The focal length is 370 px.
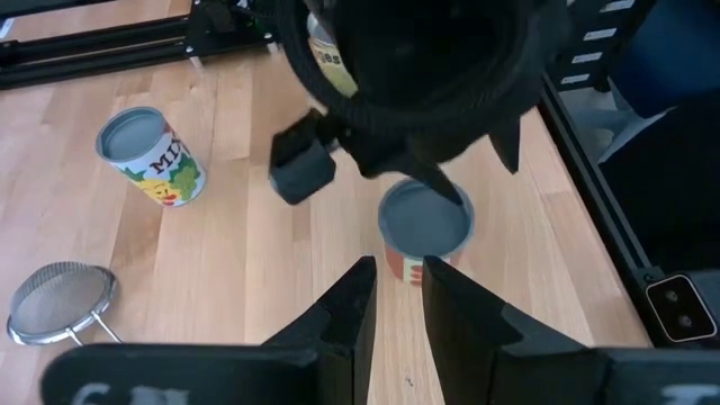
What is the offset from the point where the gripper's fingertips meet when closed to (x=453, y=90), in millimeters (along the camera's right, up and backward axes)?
(18, 54, -2)

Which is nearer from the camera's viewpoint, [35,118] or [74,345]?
[74,345]

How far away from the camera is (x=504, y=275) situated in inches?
10.91

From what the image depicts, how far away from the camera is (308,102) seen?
44.5 centimetres

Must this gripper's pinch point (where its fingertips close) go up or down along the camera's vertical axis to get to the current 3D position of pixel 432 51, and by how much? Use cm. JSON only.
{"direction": "up", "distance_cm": 6.8}

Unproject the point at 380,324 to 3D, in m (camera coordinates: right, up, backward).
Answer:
(0.013, -0.088, -0.269)

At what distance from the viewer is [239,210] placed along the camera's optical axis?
0.381 m

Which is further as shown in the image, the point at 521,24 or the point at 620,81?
the point at 620,81

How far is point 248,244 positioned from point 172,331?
0.101 m

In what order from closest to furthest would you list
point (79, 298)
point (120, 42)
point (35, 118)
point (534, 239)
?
point (534, 239) → point (79, 298) → point (35, 118) → point (120, 42)

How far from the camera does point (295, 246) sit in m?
0.355

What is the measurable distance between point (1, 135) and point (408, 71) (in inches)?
23.65

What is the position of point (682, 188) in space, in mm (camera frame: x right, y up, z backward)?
(430, 23, -485)

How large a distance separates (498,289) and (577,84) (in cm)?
52.2

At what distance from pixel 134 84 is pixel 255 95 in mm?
182

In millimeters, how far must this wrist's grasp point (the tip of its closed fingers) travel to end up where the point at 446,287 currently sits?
29

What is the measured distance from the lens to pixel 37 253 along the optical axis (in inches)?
14.91

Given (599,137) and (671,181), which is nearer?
(671,181)

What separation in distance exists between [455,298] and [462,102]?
6.4 cm

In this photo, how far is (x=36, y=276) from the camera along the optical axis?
1.054 ft

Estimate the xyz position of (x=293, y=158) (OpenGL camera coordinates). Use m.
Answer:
(-0.033, 0.023, -0.174)

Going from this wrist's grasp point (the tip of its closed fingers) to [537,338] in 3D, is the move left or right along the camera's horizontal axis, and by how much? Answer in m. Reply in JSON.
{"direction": "right", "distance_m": 0.019}

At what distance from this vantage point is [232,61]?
49.7 centimetres

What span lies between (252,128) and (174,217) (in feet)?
0.439

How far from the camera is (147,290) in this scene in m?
0.347

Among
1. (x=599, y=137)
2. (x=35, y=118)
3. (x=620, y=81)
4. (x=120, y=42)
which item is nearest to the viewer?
(x=35, y=118)

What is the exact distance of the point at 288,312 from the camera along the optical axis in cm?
32.5
